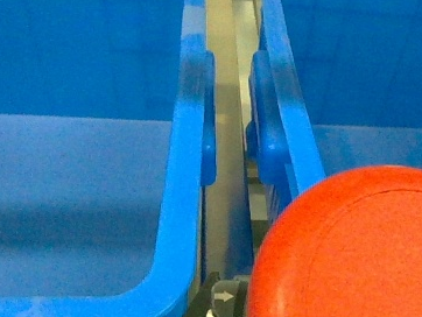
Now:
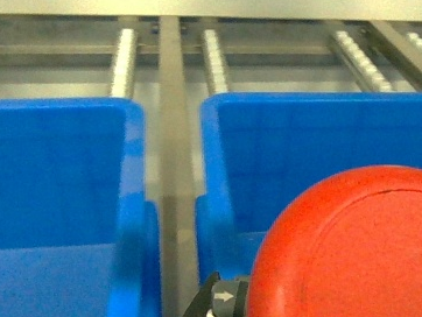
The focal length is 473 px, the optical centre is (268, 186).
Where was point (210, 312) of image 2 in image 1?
on the gripper
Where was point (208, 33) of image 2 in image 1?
out of view
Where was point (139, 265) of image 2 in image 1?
[202, 91]
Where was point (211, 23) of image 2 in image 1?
out of view
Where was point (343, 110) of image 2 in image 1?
out of view
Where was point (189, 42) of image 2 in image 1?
out of view
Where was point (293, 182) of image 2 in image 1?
[342, 71]
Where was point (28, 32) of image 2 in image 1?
out of view
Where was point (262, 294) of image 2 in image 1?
moved
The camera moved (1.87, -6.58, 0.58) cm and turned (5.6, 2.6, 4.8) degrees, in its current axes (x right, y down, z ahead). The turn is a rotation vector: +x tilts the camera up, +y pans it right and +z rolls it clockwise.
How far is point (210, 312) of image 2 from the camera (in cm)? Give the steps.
Same point in image 1: it moves with the camera, so can't triangulate
Depth by eye ≈ 7.7 cm
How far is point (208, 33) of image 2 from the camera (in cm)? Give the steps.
Same point in image 1: out of view, so can't triangulate
Depth by eye ≈ 95.9 cm
